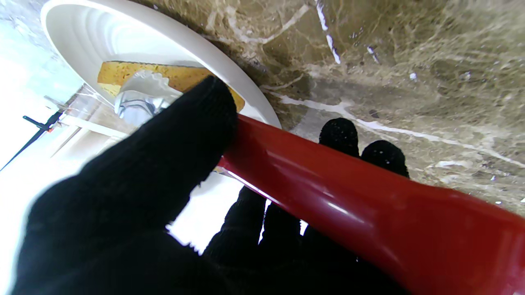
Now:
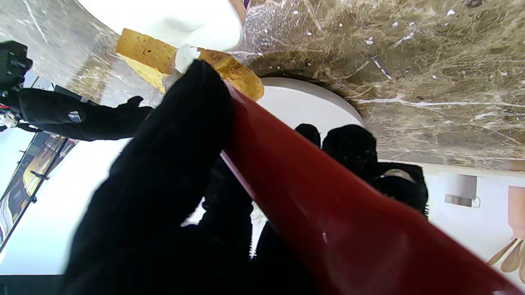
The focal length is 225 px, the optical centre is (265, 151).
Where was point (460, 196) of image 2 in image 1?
hidden
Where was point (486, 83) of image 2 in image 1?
[490, 110]
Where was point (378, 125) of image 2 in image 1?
hidden
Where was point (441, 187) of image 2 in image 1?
hidden
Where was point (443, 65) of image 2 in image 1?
[441, 51]
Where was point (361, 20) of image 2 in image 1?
out of view
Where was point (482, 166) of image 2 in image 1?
hidden
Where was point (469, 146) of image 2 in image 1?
hidden
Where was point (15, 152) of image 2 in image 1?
out of view
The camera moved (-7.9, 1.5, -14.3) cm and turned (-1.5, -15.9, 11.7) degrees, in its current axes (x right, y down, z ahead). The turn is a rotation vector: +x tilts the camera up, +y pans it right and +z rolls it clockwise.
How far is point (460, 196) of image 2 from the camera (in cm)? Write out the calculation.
In image 1: hidden, so can't triangulate
Depth ~ 49.1 cm
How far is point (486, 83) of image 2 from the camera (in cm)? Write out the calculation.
In image 1: (490, 110)
Lens distortion: small
Without the rotation = (490, 110) rotated by (1.5, 15.9, -11.7) degrees = (649, 11)
Disparity in x = 649 - 486 = 163 px
Pixels from centre = 649 - 265 = 384 px
Depth = (focal length * move right - pixels from centre * move ahead) / disparity = (225 * (-7.9) - 384 * (-14.3)) / 163 = (-1777.5 - (-5491.2)) / 163 = 3713.7 / 163 = 22.8 cm
